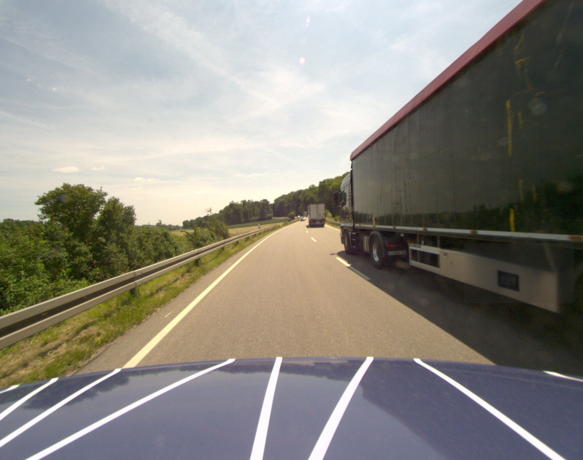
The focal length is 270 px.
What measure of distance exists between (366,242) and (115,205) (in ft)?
37.1

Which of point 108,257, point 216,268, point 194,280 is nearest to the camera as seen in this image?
point 194,280

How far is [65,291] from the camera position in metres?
8.16

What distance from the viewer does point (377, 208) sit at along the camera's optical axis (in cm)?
765

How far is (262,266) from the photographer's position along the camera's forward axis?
9.77 m

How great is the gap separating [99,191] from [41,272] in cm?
478

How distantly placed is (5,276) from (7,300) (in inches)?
53.0

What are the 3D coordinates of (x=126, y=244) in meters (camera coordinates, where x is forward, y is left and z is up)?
(12.87, 8.15, -0.68)

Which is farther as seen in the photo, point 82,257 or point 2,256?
point 82,257

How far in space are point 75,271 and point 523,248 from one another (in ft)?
43.2

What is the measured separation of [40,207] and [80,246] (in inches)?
75.8

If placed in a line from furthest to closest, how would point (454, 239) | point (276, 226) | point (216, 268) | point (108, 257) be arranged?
1. point (276, 226)
2. point (108, 257)
3. point (216, 268)
4. point (454, 239)

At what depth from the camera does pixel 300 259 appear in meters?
11.4

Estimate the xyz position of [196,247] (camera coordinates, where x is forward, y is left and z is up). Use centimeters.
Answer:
(2352, 846, -158)

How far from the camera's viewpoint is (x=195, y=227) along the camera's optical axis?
24074 millimetres

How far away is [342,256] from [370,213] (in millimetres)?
3542

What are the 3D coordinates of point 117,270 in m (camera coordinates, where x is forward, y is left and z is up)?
(12.10, 8.08, -1.85)

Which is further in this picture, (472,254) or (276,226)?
(276,226)

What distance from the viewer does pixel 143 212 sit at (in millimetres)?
15281

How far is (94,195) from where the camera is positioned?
10.9 metres

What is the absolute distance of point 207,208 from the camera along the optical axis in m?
27.3

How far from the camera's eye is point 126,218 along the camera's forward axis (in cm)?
1352

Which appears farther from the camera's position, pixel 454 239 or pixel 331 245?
pixel 331 245
